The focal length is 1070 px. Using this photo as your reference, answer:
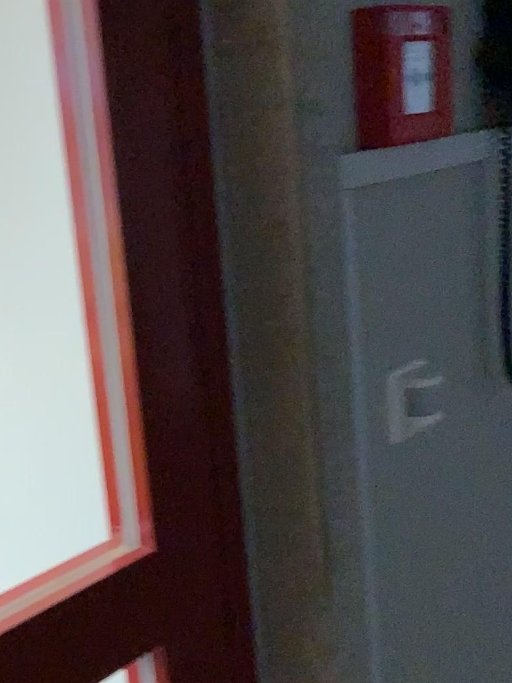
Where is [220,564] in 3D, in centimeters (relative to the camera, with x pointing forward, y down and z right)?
(102, 21, -3)

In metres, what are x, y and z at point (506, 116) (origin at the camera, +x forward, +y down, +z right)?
(1.27, -0.26, 0.29)

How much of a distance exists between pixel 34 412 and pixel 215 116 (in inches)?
25.0

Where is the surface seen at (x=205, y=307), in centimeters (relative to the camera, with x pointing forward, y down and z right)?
(98, -3, -5)

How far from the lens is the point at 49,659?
2.76 feet

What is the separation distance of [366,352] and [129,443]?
0.29 metres

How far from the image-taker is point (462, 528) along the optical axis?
1.35m

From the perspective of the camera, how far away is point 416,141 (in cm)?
112

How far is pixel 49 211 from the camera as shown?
1343mm

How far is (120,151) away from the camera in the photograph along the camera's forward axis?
2.97 ft

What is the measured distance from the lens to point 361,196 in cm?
109

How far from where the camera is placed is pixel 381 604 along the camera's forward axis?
1171 millimetres

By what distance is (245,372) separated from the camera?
3.36 feet

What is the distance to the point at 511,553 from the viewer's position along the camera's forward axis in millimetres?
1557
